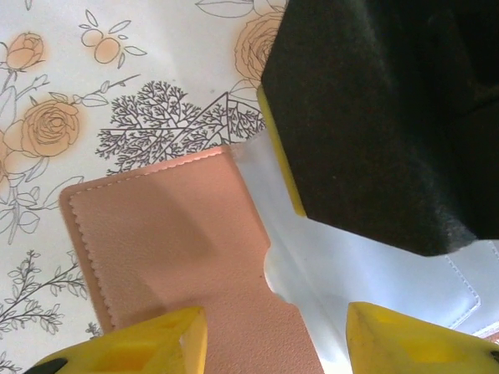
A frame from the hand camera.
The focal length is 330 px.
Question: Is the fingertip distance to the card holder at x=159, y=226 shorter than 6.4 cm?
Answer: yes

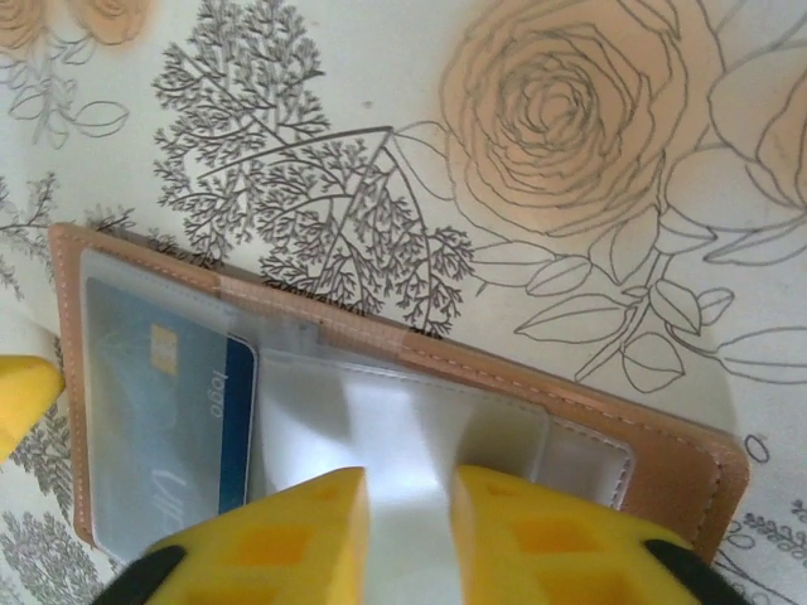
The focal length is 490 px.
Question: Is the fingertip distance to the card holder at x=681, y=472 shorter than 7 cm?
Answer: yes

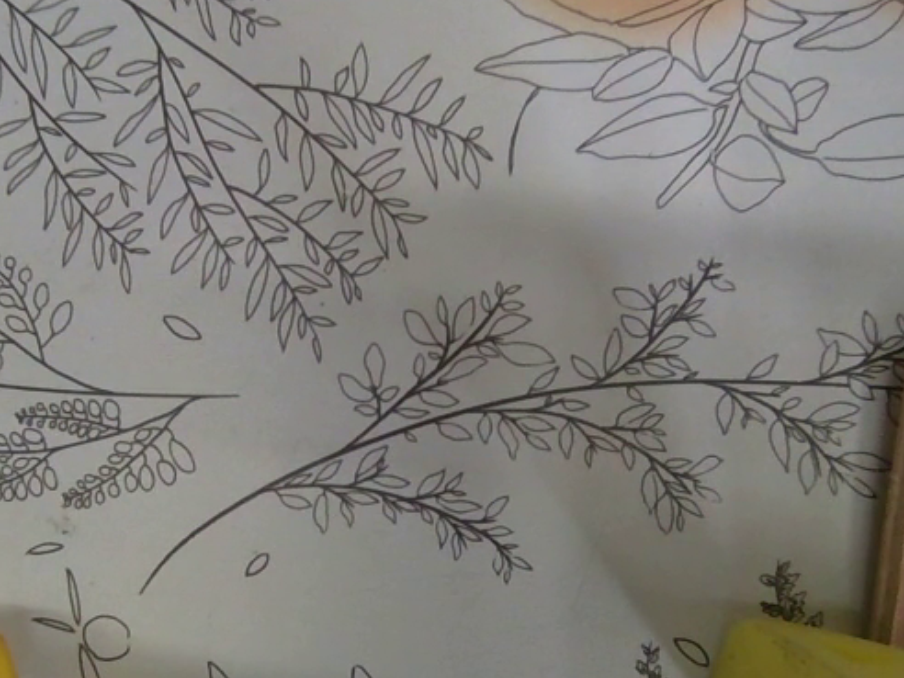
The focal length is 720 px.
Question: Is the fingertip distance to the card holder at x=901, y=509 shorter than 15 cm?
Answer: yes

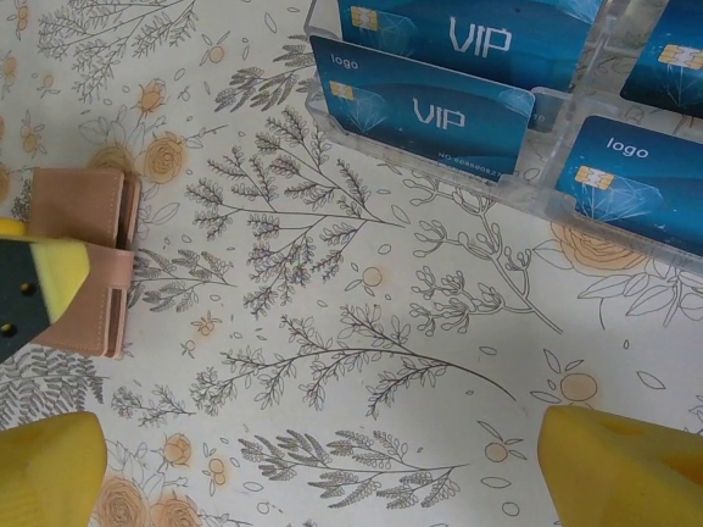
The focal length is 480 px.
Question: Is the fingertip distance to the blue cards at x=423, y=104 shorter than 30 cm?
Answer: yes

